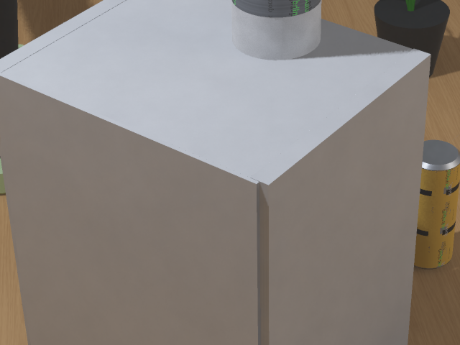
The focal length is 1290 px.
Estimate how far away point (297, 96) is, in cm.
102.8
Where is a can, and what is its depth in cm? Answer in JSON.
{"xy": [437, 204], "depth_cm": 130.6}
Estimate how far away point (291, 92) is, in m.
1.034
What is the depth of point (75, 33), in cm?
112.0
